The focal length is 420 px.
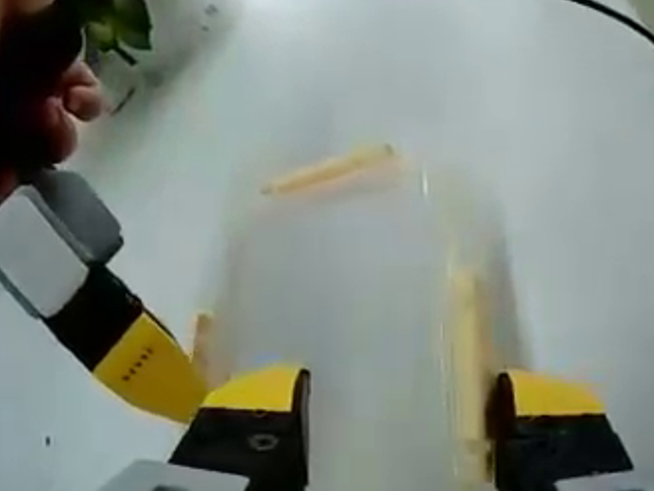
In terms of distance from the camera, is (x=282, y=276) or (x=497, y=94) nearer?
(x=497, y=94)

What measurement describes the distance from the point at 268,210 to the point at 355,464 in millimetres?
179

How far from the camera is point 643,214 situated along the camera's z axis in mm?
151

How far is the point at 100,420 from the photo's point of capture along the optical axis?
1.042 feet

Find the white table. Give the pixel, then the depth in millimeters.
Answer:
(473, 84), 240 millimeters

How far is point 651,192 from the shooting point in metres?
0.152

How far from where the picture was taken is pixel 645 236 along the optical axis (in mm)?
148

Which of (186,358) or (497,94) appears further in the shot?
(497,94)

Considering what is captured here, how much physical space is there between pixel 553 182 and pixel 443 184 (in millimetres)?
61

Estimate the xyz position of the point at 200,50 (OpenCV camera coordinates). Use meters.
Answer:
(-0.196, -0.273, 0.553)

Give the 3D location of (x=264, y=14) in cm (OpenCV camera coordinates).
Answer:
(-9.2, -29.0, 48.3)

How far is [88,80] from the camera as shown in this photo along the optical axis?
0.550 ft

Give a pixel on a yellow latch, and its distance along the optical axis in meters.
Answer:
(331, 170), 0.276 meters

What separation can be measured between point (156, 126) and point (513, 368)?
498mm

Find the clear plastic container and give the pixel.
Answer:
(357, 304)

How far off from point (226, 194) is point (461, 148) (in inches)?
7.61

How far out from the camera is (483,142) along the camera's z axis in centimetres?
21.9

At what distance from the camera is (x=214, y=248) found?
1.032 feet

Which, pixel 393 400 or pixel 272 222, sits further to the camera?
pixel 272 222

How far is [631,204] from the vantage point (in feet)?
0.514
